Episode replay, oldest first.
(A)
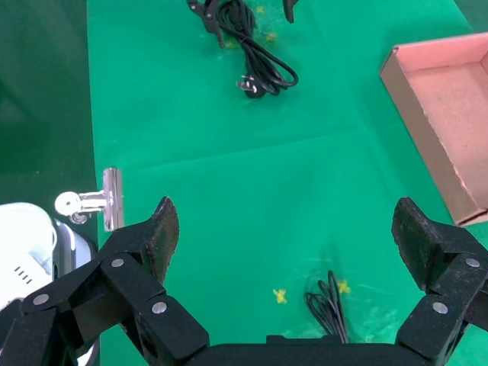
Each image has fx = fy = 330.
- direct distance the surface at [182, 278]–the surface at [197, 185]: 10.5 cm
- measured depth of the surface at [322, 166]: 40.4 cm
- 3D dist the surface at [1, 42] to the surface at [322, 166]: 163.0 cm
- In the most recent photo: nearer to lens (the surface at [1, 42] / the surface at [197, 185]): the surface at [197, 185]
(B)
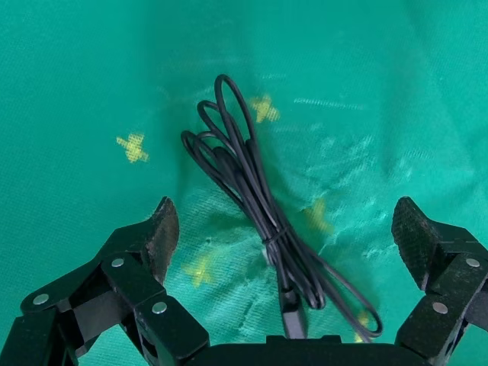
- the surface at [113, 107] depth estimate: 17.0 cm
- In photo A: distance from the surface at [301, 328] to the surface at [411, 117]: 29.5 cm
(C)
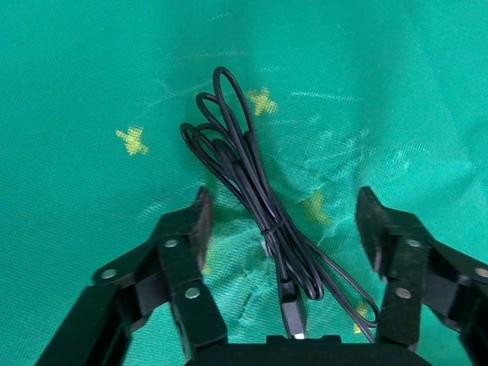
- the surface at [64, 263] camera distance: 16.2 cm
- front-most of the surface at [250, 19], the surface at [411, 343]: the surface at [411, 343]
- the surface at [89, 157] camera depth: 16.8 cm
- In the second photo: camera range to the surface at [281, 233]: 15.7 cm
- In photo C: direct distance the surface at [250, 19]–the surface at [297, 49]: 2.9 cm
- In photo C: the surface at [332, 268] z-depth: 16.0 cm
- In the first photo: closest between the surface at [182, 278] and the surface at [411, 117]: the surface at [182, 278]
